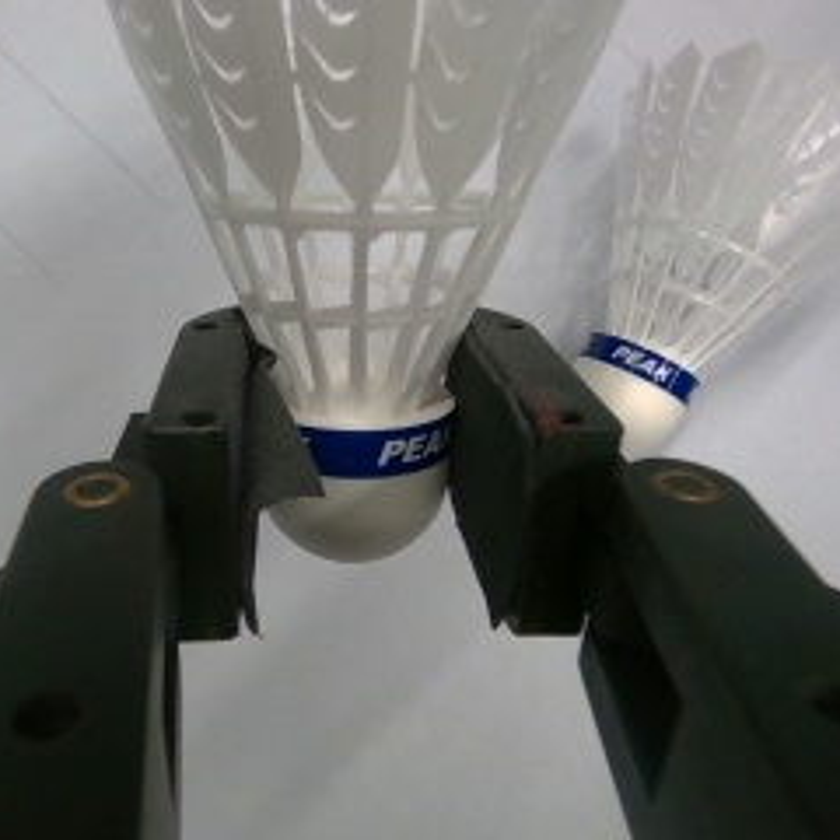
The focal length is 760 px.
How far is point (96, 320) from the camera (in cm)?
17.3
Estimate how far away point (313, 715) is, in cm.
16.2
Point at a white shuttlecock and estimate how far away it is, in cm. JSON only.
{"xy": [771, 162], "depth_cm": 14.2}
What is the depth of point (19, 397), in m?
0.168
